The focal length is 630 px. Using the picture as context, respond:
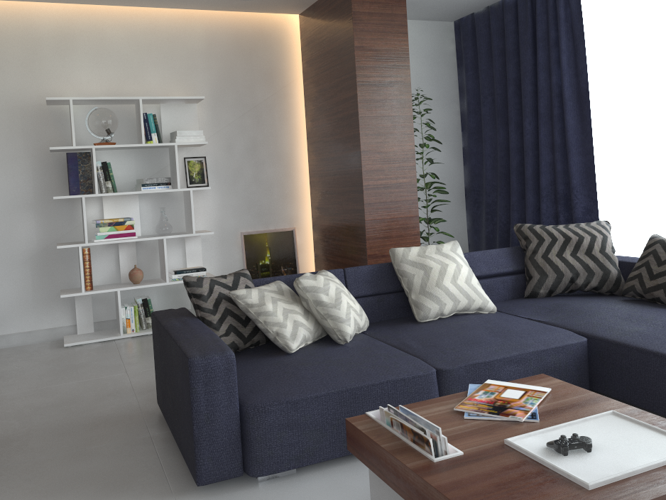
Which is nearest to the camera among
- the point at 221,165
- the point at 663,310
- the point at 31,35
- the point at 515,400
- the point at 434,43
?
the point at 515,400

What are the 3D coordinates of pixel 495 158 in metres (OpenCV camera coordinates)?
(1.48, -0.84, 5.68)

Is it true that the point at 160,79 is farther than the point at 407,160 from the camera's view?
Yes

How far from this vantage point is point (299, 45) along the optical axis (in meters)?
5.46

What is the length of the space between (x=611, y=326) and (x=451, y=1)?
3319mm

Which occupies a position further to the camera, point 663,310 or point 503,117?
point 503,117

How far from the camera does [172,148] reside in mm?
4884

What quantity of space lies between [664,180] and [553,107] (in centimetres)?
108

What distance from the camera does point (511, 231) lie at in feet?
18.0

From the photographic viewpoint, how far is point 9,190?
4642mm

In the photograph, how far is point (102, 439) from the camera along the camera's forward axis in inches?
113

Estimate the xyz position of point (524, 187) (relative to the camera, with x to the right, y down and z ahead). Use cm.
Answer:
(165, -54, 541)

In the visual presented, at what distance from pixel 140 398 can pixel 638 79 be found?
12.4ft

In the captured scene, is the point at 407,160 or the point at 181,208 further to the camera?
the point at 181,208

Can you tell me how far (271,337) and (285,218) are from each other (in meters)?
2.74

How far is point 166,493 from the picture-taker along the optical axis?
2357 millimetres

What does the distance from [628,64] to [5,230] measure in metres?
4.67

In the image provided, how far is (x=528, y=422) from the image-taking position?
1.93 meters

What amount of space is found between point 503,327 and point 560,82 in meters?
2.61

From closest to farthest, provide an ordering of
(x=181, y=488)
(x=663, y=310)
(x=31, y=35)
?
(x=181, y=488) < (x=663, y=310) < (x=31, y=35)

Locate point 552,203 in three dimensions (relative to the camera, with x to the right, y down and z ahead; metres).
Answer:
(1.78, -0.38, 5.10)

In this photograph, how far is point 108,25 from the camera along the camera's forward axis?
4.81 m

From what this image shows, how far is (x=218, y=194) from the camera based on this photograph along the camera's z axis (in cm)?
528
